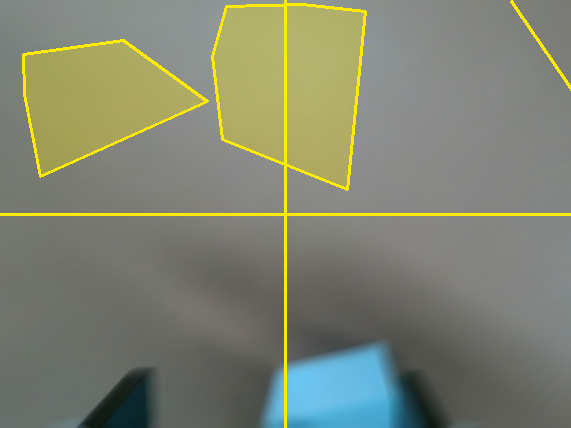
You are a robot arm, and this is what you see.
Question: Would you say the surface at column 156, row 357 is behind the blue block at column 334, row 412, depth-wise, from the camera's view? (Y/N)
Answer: Y

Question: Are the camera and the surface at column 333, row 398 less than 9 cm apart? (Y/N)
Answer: N

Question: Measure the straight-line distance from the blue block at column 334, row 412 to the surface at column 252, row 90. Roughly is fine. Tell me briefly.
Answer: About 17 cm, straight-line.

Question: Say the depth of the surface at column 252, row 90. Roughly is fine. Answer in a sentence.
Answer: The depth is 23 cm.

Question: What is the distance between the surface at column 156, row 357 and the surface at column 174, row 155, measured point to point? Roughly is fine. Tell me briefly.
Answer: Approximately 12 cm.

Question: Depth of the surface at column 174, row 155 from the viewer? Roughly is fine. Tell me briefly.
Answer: Estimated at 24 cm.

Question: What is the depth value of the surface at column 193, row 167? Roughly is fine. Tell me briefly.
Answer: 24 cm or so.

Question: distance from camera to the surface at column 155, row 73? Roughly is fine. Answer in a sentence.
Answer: I'd say 24 cm.

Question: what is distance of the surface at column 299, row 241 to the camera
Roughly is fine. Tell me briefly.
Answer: Close to 24 cm.

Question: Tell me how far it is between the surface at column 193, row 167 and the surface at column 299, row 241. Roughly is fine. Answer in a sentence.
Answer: It's about 7 cm.

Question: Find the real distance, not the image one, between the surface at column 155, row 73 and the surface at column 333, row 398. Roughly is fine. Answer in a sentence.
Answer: The distance is about 20 cm.

